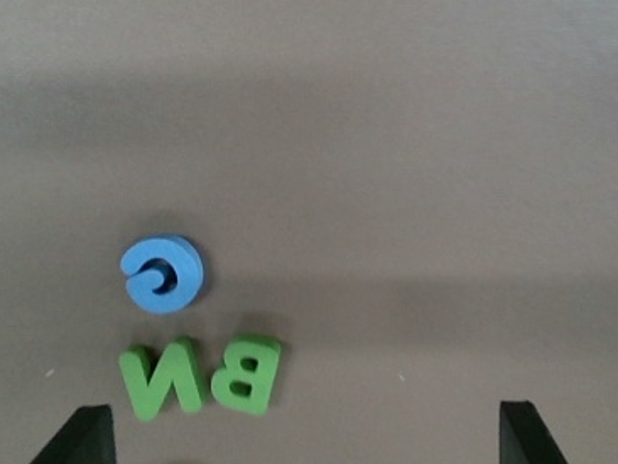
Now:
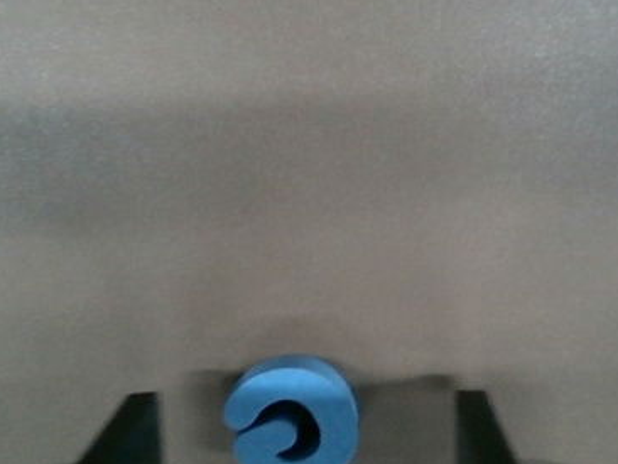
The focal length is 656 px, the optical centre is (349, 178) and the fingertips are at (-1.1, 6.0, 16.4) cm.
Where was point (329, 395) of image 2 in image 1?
[182, 255]
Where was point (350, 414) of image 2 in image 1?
[196, 267]
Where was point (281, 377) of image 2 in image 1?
[154, 244]
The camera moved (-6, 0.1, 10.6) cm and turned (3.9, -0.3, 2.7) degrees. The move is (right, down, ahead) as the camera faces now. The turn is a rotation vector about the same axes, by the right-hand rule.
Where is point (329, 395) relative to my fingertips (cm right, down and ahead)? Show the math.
In image 1: (182, 255)
Lens distortion: small
Corrected for the turn = (182, 255) rotated by (-3.9, 0.3, -2.7) degrees = (189, 308)
Parallax in x = 189 − 329 = -140 px
Pixels from centre = 189 − 349 = -160 px
Depth = (focal length × move right − pixels from centre × move ahead) ÷ parallax = (656 × (-6) − (-160) × 10.6) ÷ (-140) = (-3936 − (-1696)) ÷ (-140) = -2240 ÷ (-140) = 16.0 cm
Right of the camera = (x − centre x) × depth ÷ focal length = (329 − 349) × 16.0 ÷ 656 = -0.5 cm
Down from the camera = (y − centre y) × depth ÷ focal length = (395 − 178) × 16.0 ÷ 656 = 5.3 cm
From the fingertips = (right, down, depth) − fingertips = (-0.5, 5.3, 16.0) − (-1.1, 6.0, 16.4) = (0.6, -0.7, -0.4) cm
Would closing now pinch that exact spot? yes
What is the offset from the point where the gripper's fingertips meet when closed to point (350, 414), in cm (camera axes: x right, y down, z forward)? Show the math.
In image 1: (196, 267)
Lens distortion: small
Corrected for the turn = (196, 267) rotated by (-3.9, 0.3, -2.7) degrees = (203, 320)
Parallax in x = 203 − 350 = -147 px
Pixels from centre = 203 − 349 = -146 px
Depth = (focal length × move right − pixels from centre × move ahead) ÷ parallax = (656 × (-6) − (-146) × 10.6) ÷ (-147) = (-3936 − (-1547.6)) ÷ (-147) = -2388.4 ÷ (-147) = 16.2 cm
Right of the camera = (x − centre x) × depth ÷ focal length = (350 − 349) × 16.2 ÷ 656 = 0.0 cm
Down from the camera = (y − centre y) × depth ÷ focal length = (414 − 178) × 16.2 ÷ 656 = 5.8 cm
From the fingertips = (right, down, depth) − fingertips = (0.0, 5.8, 16.2) − (-1.1, 6.0, 16.4) = (1.1, -0.2, -0.2) cm
Would closing now pinch that exact spot? yes
